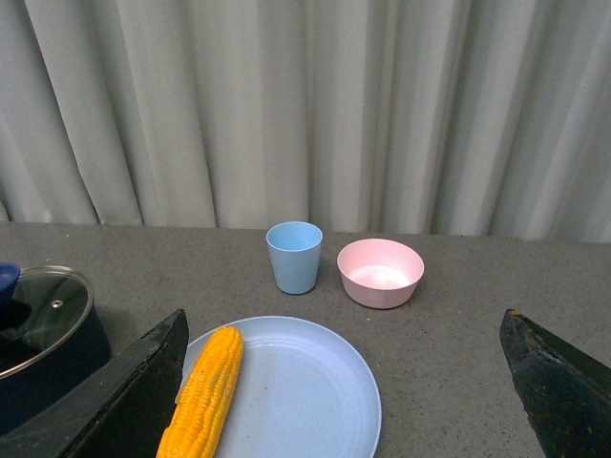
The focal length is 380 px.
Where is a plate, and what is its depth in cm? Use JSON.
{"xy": [306, 398], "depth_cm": 38.9}
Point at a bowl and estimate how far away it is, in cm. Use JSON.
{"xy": [380, 269], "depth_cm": 57.9}
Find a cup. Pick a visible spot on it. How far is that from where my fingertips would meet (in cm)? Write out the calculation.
Where the fingertips would meet: pixel (335, 318), depth ≈ 10.0 cm
Cup: pixel (293, 240), depth ≈ 56.1 cm
Forward = object depth - fingertip depth = 56.1 - 10.0 = 46.1 cm
Right of the fingertips ≈ -2.6 cm
Down from the fingertips ≈ -1.2 cm
Total distance = sqrt(forward^2 + right^2 + down^2) = sqrt(46.1^2 + (-2.6)^2 + (-1.2)^2) = 46.2 cm
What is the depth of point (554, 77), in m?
0.561
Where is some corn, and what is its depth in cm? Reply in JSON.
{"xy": [192, 434], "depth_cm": 30.5}
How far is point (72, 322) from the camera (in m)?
0.386
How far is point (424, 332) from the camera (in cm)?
47.4
